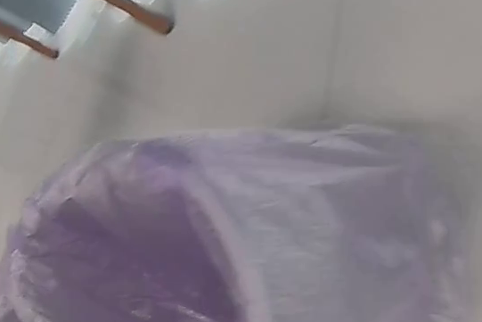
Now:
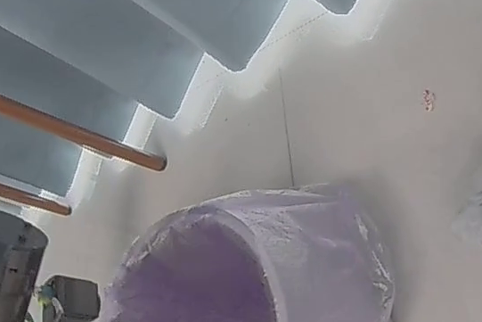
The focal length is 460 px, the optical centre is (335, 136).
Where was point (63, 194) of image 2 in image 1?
[53, 32]
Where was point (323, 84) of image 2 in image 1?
out of view
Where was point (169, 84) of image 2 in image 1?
out of view
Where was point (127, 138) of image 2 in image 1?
out of view
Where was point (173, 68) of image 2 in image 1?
out of view
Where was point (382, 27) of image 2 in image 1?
out of view
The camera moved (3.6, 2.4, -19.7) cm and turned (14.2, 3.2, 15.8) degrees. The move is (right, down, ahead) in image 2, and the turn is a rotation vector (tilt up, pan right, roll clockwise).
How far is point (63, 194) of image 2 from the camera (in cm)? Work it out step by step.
In image 1: (53, 32)
Lens distortion: too large to triangulate
Depth ≈ 95.6 cm
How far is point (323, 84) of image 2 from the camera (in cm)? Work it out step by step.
In image 1: out of view, so can't triangulate
Depth ≈ 70.6 cm
